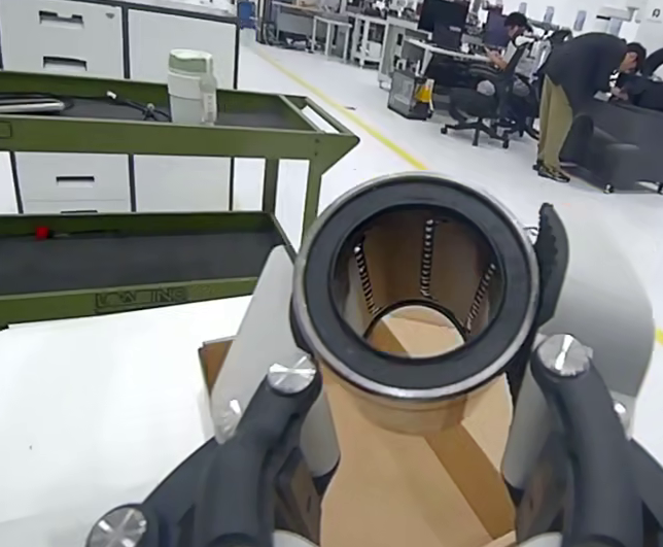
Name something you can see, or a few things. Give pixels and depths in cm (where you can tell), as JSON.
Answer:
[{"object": "sleeve", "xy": [414, 300]}, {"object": "green cart", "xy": [106, 136], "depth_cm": 85.7}]

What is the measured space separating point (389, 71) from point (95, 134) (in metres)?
4.61

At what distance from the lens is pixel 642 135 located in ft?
10.34

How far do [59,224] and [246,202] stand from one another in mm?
1260

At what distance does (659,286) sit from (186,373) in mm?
2273

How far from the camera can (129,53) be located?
166.1cm

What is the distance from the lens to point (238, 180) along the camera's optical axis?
262.2cm

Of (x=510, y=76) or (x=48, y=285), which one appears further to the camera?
(x=510, y=76)

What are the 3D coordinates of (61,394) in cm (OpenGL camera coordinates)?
(-29.0, -13.0, -60.4)

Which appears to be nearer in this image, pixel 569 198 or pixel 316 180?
pixel 316 180

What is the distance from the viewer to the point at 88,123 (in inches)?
32.97

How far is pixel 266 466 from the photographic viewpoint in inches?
3.17

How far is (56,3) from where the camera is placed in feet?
5.06

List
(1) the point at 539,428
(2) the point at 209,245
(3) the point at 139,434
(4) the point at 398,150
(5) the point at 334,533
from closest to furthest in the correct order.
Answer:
(1) the point at 539,428
(5) the point at 334,533
(3) the point at 139,434
(2) the point at 209,245
(4) the point at 398,150

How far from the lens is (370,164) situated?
3.12 m

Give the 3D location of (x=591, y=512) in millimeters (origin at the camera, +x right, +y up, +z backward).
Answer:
(34, -33, -61)

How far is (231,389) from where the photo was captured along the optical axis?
0.321ft

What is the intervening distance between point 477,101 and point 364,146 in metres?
1.42
